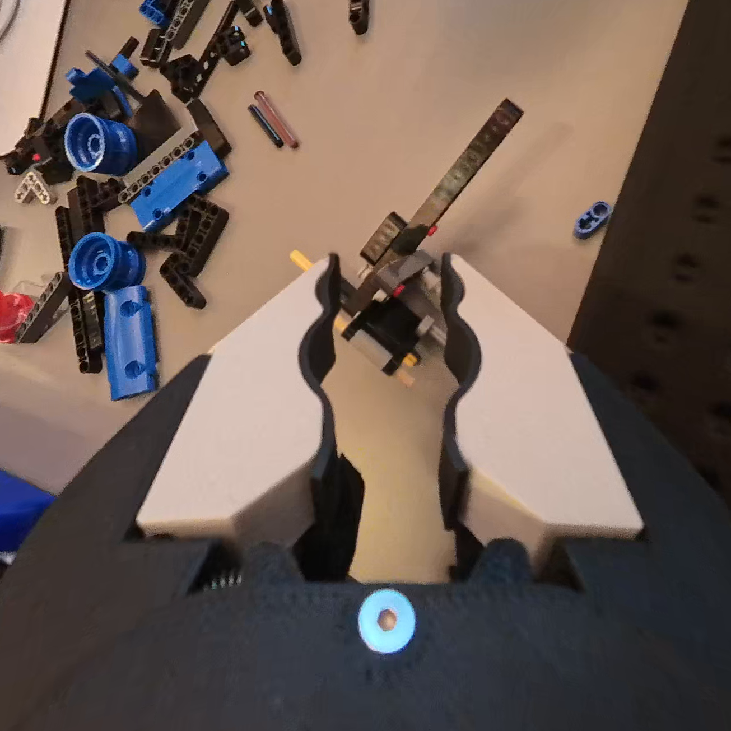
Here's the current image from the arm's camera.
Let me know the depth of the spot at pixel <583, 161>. 17.2 centimeters
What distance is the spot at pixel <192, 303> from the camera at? 22.6 centimeters
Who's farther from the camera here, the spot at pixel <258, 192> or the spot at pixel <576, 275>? the spot at pixel <258, 192>
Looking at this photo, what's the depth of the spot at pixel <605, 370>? 15.1 centimeters
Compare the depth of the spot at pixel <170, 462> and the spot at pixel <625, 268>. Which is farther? the spot at pixel <625, 268>
